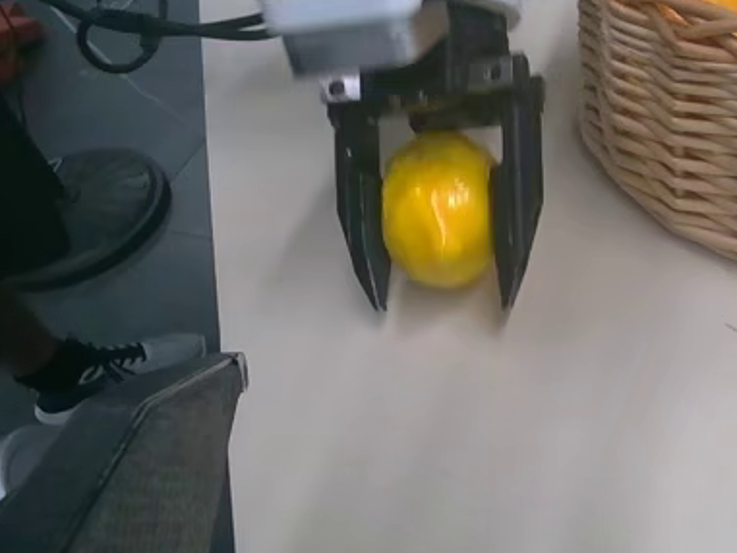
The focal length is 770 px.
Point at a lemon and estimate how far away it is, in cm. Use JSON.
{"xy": [440, 207], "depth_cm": 27.0}
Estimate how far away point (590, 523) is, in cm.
24.4
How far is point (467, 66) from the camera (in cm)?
25.7
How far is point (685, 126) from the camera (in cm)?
26.8
